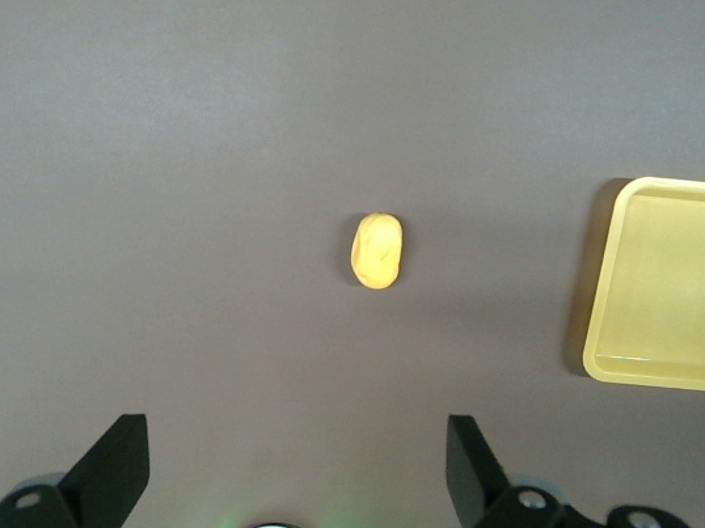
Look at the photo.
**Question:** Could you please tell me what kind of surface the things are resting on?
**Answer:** They are resting on a plain, smooth grey surface.

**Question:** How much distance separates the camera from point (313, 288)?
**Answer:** 63.0 cm

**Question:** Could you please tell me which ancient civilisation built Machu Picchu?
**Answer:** The Inca civilisation

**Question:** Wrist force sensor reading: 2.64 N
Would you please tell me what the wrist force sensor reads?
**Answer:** 2.64 N

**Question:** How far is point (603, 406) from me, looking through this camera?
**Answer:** 67.1 cm

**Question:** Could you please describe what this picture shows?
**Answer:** A small, yellow, potato-like object lies on a plain grey surface, with part of a pale yellow tray at the right and two black gripper fingers at the bottom edge.

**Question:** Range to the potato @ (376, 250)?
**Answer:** 56.4 cm

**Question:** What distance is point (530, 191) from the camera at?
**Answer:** 61.4 cm

